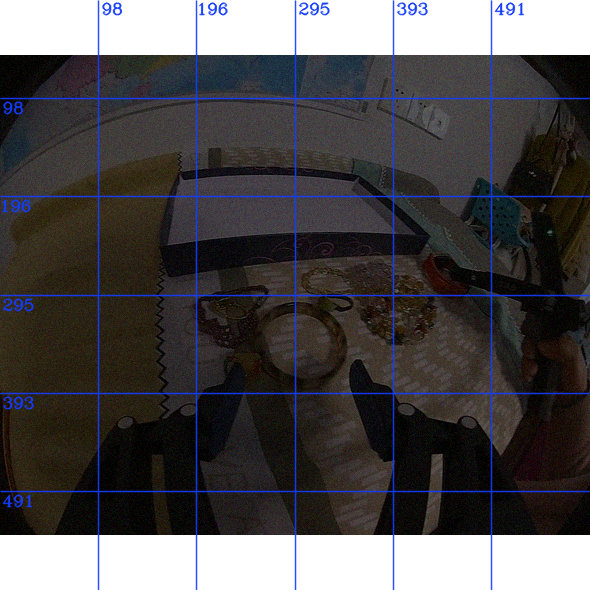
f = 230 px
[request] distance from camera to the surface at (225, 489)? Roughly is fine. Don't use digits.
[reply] eight centimetres
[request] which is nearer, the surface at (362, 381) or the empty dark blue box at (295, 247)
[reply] the surface at (362, 381)
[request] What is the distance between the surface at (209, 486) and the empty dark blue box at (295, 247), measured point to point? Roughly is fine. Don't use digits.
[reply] eighteen centimetres
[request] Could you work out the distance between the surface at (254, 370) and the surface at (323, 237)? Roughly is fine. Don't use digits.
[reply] thirteen centimetres
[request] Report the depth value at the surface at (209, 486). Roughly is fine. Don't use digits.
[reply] eight centimetres
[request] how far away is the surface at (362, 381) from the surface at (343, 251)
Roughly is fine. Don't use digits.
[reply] fifteen centimetres
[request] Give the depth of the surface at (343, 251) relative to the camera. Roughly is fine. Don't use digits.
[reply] twenty-one centimetres
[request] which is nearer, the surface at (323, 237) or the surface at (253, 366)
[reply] the surface at (253, 366)
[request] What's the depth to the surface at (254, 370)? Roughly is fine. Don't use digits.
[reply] thirteen centimetres
